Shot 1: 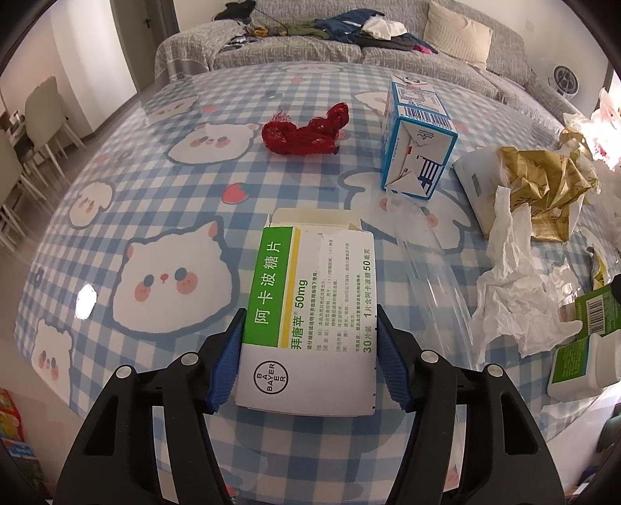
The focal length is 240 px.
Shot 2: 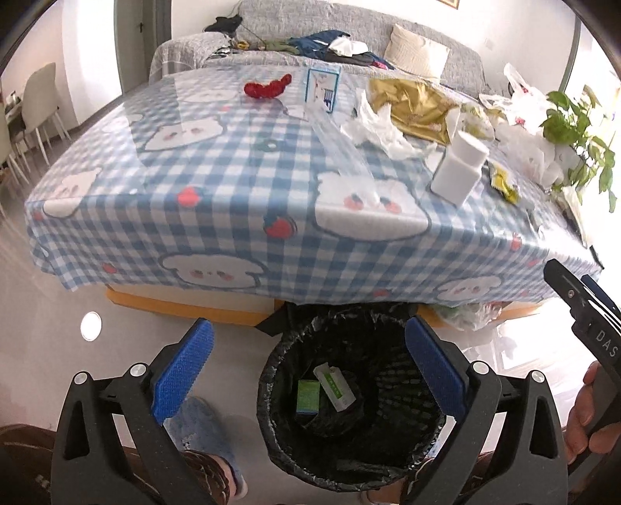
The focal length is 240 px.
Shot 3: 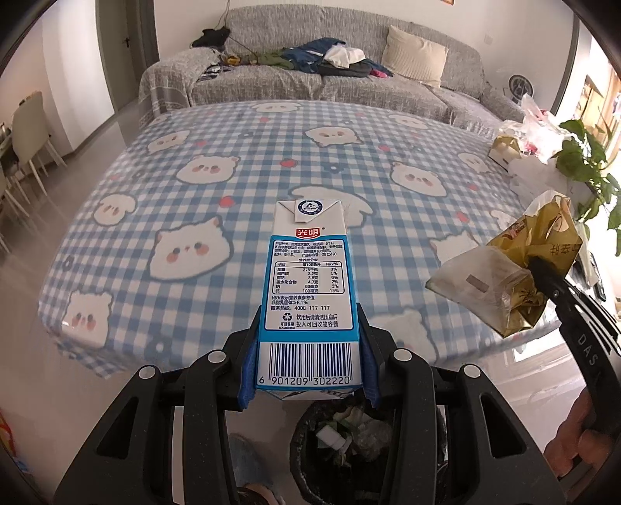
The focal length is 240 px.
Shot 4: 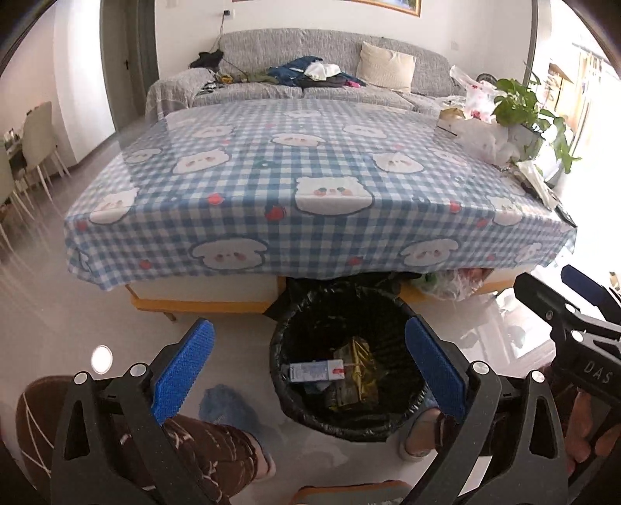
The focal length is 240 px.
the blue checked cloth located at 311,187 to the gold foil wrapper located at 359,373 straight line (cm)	37.3
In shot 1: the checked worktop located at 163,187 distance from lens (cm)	18.6
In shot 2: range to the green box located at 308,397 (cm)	44.5
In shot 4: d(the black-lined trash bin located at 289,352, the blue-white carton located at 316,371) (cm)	7.1
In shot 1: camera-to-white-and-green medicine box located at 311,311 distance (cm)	10.4
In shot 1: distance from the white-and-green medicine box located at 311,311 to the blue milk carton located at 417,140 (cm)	12.2
